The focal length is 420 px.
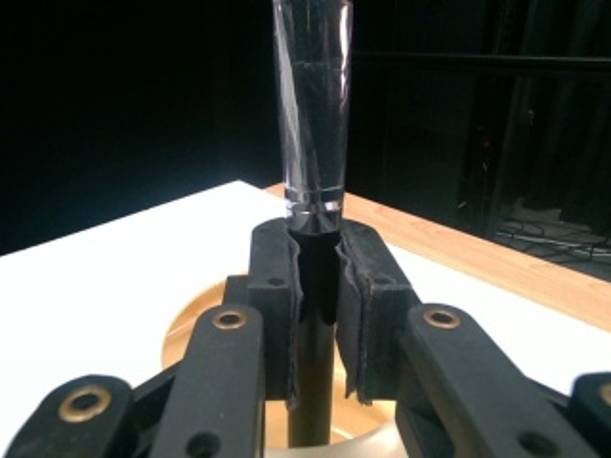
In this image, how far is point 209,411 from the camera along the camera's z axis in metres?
0.049

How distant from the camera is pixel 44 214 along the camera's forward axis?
0.858 meters

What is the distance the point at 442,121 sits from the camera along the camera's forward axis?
1.389 metres

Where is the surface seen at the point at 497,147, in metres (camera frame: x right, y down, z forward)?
(0.606, -0.258, 1.360)

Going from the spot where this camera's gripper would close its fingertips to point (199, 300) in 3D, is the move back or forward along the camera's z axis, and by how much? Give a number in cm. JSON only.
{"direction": "forward", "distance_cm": 2.0}

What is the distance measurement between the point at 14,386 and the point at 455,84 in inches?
54.03

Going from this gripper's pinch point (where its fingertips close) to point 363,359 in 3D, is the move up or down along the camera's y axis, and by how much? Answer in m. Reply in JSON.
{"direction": "down", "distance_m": 0.018}

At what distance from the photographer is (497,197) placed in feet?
4.732

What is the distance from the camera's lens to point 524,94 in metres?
1.263

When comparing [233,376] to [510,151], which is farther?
[510,151]

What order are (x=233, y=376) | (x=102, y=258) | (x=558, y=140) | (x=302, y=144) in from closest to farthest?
(x=233, y=376) < (x=302, y=144) < (x=102, y=258) < (x=558, y=140)

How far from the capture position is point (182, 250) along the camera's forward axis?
368mm

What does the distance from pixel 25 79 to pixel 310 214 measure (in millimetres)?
911

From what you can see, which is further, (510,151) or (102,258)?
(510,151)

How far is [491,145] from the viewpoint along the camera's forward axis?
1.384 m

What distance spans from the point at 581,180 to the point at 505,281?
1.705 m

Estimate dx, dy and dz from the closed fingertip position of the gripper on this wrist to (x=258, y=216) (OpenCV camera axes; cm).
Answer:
(-5.0, -1.9, 31.9)

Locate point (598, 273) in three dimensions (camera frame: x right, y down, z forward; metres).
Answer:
(1.067, 0.164, 1.588)

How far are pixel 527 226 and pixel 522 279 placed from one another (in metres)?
1.736

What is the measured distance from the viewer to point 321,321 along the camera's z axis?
3.76 inches

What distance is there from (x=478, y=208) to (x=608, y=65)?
0.735 m

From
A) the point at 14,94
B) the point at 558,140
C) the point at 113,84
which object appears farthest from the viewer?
the point at 558,140

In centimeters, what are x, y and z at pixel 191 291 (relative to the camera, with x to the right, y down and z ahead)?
(-8.8, 4.8, 31.5)

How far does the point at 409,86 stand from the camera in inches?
54.87

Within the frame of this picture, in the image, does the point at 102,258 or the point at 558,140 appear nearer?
the point at 102,258

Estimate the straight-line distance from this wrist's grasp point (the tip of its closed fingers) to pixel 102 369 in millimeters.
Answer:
195

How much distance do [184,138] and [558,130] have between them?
1497 mm
